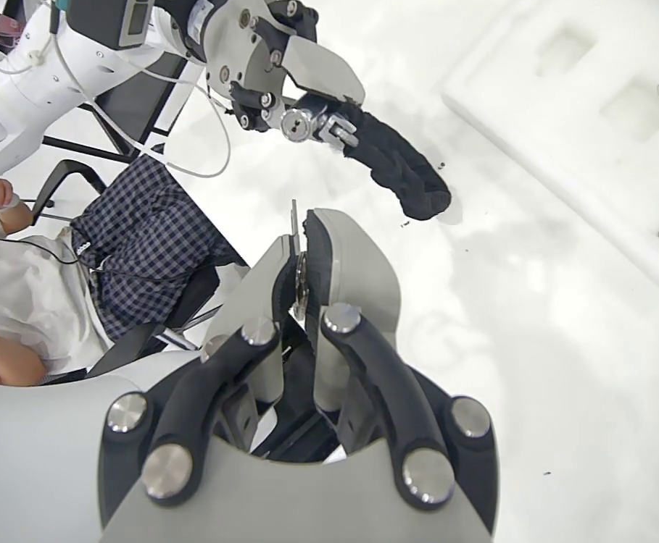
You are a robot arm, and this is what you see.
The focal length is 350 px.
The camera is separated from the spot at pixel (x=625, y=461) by 35.8cm.
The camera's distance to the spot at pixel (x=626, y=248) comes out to 32.2cm.
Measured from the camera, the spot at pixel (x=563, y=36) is 32.9cm away.
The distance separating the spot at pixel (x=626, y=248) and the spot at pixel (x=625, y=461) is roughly 21.8cm.
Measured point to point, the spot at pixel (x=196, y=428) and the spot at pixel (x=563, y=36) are 46.4cm apart.
